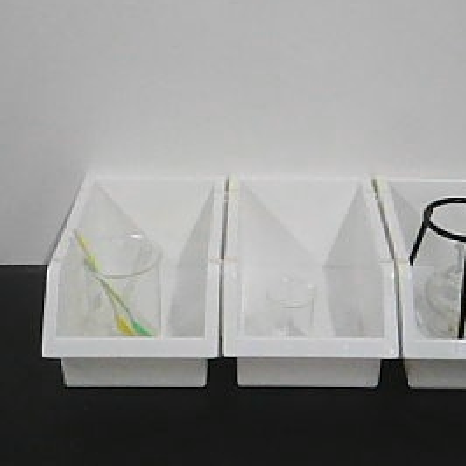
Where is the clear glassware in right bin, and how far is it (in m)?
(461, 295), 0.858 m
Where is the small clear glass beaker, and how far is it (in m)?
(289, 296), 0.904 m
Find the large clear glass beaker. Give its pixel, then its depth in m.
(118, 270), 0.958 m
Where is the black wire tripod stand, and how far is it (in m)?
(426, 225), 0.927 m
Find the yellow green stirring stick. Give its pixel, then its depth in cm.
(127, 321), 86.3 cm
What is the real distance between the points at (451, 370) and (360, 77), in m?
0.30
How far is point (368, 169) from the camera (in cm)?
93.0
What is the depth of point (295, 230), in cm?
95.0
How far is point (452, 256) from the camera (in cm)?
95.6
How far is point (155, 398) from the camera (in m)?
0.79
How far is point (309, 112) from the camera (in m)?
0.91
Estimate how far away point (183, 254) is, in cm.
96.7
